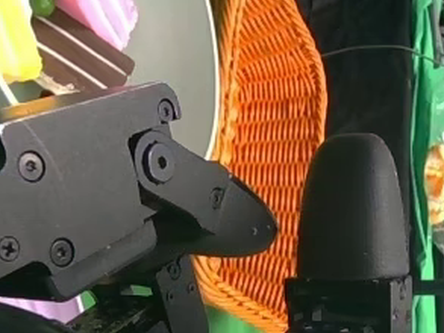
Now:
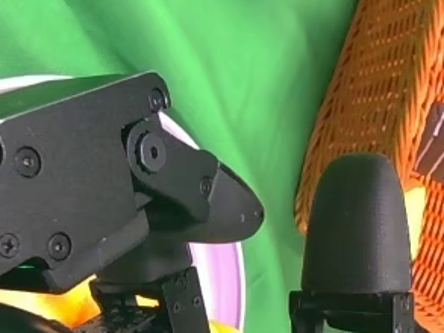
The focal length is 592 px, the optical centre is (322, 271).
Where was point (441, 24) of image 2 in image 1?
[229, 59]
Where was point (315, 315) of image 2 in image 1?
moved
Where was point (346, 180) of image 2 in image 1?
moved
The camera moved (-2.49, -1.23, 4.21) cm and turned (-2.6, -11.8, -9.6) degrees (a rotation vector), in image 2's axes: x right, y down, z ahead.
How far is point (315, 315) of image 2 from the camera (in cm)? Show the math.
Match in image 1: it moved, so can't triangulate
Depth ≈ 15.1 cm
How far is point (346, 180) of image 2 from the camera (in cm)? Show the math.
Match in image 1: it moved, so can't triangulate
Depth ≈ 15.4 cm
